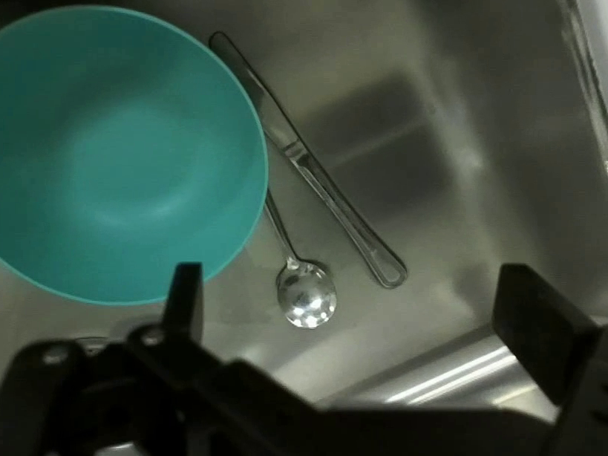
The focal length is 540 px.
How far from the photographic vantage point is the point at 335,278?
0.416 m

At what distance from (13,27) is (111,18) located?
46mm

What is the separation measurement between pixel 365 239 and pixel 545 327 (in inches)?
10.34

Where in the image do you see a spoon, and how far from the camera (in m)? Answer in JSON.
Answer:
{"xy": [307, 297], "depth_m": 0.394}

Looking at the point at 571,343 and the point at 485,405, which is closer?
the point at 571,343

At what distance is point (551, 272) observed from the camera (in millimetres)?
384

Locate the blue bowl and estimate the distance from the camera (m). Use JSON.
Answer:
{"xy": [122, 161], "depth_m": 0.352}

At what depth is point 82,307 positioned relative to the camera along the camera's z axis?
405 millimetres

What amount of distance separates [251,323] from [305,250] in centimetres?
7.7

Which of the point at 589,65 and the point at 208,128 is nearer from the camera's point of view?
the point at 589,65

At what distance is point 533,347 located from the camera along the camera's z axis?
14.6 cm

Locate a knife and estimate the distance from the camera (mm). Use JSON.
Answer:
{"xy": [338, 206], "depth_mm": 389}

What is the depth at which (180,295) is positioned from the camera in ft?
0.435

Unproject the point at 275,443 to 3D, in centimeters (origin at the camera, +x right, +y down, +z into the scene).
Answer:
(-0.4, 3.1, 8.0)

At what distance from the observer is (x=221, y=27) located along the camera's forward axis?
0.325 metres

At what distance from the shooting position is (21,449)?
0.261 feet

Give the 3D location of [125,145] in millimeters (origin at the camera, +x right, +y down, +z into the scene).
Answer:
(-117, -55, 348)

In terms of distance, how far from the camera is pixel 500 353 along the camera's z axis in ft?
1.395

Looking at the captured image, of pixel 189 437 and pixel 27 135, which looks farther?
pixel 27 135

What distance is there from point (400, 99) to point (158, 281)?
0.195 m
